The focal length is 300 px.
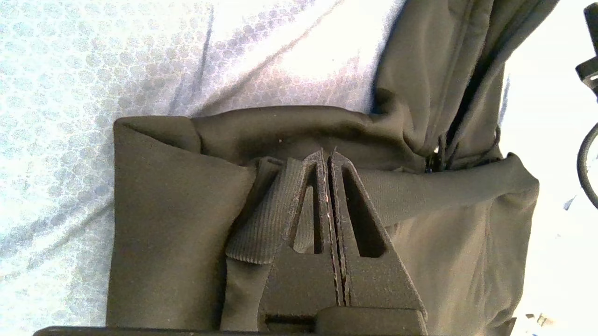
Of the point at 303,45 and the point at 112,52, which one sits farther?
the point at 303,45

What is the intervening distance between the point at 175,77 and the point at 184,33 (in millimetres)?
25

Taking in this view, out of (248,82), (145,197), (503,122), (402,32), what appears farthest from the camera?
(503,122)

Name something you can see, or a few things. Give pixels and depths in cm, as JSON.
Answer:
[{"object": "ribbed cuff", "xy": [266, 219], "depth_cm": 16.4}]

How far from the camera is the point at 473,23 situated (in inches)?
11.29

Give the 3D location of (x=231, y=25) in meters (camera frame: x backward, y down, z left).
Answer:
(-0.185, -0.089, 0.041)

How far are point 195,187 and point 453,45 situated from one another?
277 millimetres

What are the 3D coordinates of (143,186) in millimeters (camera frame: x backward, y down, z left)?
(-139, 7, 71)

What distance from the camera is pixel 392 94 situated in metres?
0.26

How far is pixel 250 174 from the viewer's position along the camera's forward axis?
15.7 cm

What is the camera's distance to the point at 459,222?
32.5cm

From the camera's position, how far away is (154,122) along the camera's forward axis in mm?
148

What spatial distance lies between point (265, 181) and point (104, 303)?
0.12 m

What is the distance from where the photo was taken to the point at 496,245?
0.40 metres

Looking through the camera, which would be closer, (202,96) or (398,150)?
(202,96)

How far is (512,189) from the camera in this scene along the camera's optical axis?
35.4 cm

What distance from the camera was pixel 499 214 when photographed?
1.256 ft

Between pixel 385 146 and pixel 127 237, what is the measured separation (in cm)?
21.2
